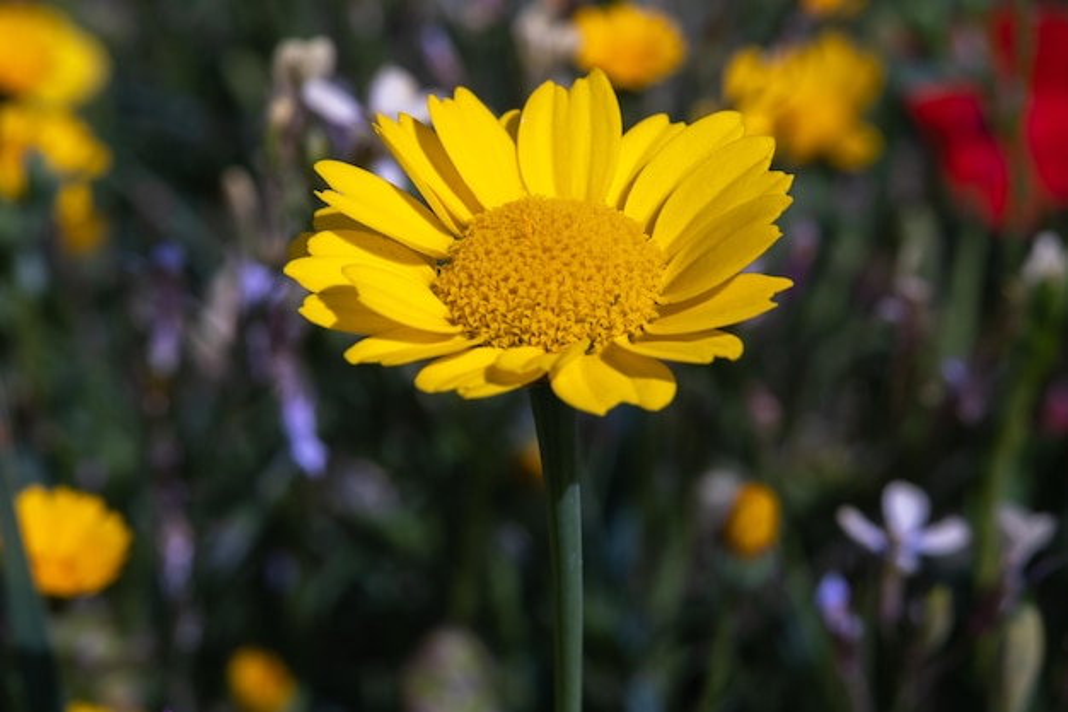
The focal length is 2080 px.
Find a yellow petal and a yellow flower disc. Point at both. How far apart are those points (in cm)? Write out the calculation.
Yellow petal: pixel (720, 306), depth ≈ 20.6 cm
Yellow flower disc: pixel (548, 248), depth ≈ 21.6 cm
Difference across the image ≈ 1.8 cm
Depth difference = 21.6 − 20.6 = 1.0 cm
Straight-line distance = √(difference across the image² + depth difference²) = √(1.8² + 1.0²) = 2.1 cm
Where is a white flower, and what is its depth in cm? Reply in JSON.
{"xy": [905, 528], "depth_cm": 27.5}
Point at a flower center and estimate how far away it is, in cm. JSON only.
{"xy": [551, 275], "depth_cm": 21.5}
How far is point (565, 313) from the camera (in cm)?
21.3
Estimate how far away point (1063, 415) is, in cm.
34.3
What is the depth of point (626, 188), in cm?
22.9
